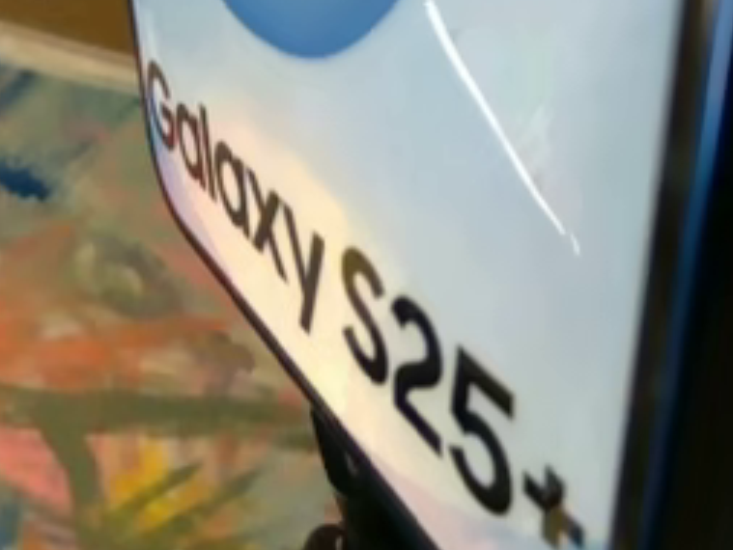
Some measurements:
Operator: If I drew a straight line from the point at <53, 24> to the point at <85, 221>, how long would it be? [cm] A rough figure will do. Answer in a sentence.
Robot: The distance of the point at <53, 24> from the point at <85, 221> is about 22 cm.
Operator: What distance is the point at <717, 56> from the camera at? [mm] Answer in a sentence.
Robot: In camera coordinates, the point at <717, 56> has a depth of 31 mm.
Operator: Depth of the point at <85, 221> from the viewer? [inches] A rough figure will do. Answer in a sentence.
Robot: The point at <85, 221> is at a depth of 37 in.
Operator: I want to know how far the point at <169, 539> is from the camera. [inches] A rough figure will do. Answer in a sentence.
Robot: From the lens, the point at <169, 539> is about 53 in away.
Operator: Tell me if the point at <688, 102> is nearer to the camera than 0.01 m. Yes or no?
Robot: No
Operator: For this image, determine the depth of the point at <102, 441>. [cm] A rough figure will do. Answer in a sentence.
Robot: In this image, the depth of the point at <102, 441> is roughly 117 cm.
